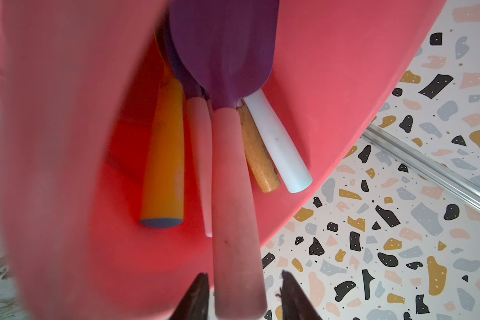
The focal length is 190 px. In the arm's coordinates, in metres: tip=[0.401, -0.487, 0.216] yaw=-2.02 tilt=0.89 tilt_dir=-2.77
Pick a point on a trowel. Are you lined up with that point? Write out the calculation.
Trowel: at (233, 221)
Where the gripper would land, going straight down: (184, 201)
Offset right in the image ≈ 0.012 m
Offset up in the image ≈ 0.016 m (measured parallel to the ground, though from here the point appears below the landing spot)
Image right, in the arm's axes = (cos(yaw), sin(yaw)) = (cos(-2.02), sin(-2.02)) = (-0.434, -0.901)
Image up, in the arm's axes = (-sin(yaw), cos(yaw)) = (0.901, -0.434)
Move = offset right × image right + offset up × image up = 0.012 × (-0.434, -0.901) + 0.016 × (0.901, -0.434) = (0.009, -0.018) m
Target = tip + move = (0.401, -0.487) + (0.009, -0.018) = (0.410, -0.505) m
Distance to move = √(0.009² + (-0.018)²) = 0.02012 m
Lined up (within 0.02 m)? 0.02012 ≥ 0.02, so no
